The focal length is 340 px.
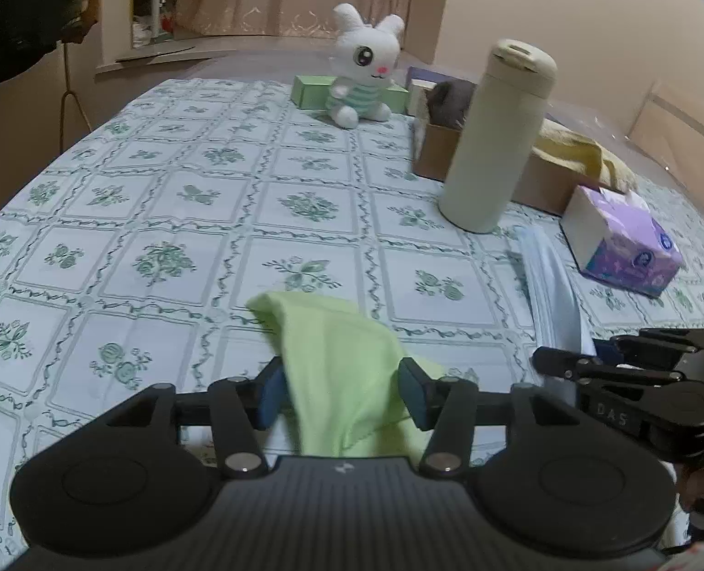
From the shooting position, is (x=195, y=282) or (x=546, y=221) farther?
(x=546, y=221)

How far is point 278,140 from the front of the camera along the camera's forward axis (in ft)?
1.272

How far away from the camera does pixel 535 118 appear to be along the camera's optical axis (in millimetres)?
232

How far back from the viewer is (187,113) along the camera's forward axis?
0.425 m

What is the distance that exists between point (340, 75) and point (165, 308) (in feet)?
1.290

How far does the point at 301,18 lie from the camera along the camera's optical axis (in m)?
1.528

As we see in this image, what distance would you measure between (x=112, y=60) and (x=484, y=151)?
5.610ft

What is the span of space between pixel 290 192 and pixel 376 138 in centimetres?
20.4

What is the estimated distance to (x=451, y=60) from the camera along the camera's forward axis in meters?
1.140

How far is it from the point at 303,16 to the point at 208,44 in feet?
2.110

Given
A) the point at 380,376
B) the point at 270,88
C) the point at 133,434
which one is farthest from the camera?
the point at 270,88

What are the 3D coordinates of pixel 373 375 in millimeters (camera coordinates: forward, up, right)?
(151, -41, 10)

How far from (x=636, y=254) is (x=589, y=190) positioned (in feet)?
0.304

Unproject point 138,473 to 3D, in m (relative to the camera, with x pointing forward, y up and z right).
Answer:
(0.048, -0.036, -0.041)

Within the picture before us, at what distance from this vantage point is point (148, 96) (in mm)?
461

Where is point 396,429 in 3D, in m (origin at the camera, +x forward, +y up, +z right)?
(0.153, -0.069, 0.022)

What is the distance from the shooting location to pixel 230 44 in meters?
1.234

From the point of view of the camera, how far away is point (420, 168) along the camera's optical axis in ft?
1.203

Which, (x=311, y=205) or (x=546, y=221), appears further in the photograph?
(x=546, y=221)

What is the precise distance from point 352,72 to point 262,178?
0.745 feet

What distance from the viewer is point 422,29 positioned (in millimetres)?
1265

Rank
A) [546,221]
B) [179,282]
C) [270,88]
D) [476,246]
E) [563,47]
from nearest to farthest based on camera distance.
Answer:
[179,282]
[476,246]
[546,221]
[270,88]
[563,47]

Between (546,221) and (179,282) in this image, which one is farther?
(546,221)
